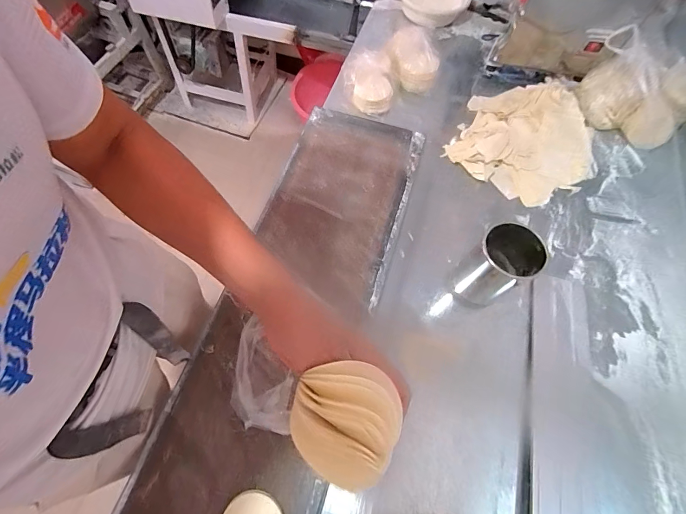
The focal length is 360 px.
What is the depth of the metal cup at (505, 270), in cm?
60.9
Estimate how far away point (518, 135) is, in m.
0.795
